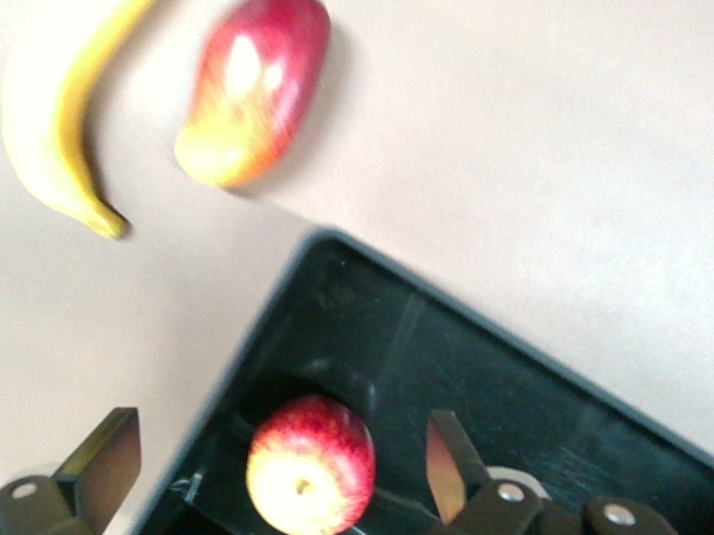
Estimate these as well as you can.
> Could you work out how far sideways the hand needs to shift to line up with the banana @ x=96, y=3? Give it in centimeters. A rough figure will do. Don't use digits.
left: twelve centimetres
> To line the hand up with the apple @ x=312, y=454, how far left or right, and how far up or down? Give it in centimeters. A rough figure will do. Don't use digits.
right: one centimetre and down: six centimetres
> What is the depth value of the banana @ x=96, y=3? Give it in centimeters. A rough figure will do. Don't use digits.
twenty-nine centimetres
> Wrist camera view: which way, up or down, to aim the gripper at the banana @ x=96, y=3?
up
